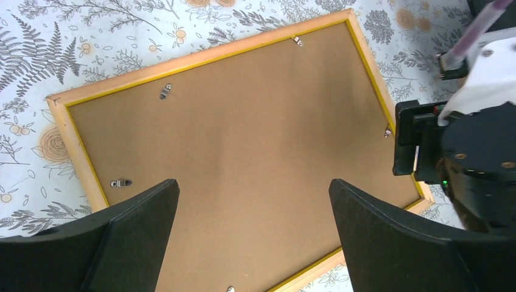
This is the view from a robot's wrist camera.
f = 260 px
**Should you shift left or right to be lined up with the thin brown rectangular backing board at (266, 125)?**
right

**What distance separates the thin brown rectangular backing board from the camera? Answer in centimetres. Leave out the unit.**
36.9

**can u tell if the metal clip at (120, 182) is left or right of gripper**
left

**tcp to the metal clip at (120, 182) along the approach axis, how far
Answer in centimetres. Leave out the unit.**
8.9

